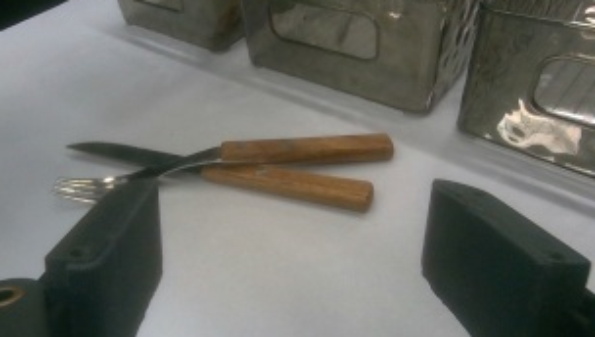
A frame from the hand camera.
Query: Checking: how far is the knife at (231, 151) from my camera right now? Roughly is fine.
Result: 9 inches
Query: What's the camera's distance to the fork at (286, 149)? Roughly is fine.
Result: 10 inches
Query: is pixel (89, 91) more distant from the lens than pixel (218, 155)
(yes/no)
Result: Yes
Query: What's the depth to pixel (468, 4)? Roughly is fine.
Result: 10 inches
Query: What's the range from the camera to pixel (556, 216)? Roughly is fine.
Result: 9 inches
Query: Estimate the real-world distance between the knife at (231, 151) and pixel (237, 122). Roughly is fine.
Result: 2 inches
